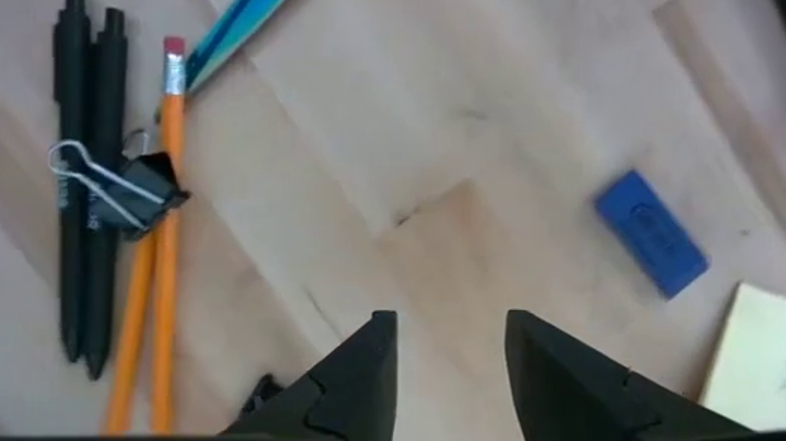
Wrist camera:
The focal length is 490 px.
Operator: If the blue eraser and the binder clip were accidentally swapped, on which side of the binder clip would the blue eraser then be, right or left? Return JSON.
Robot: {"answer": "left"}
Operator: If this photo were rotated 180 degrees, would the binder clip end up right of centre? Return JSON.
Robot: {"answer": "yes"}
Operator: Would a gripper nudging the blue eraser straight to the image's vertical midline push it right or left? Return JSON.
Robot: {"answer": "left"}
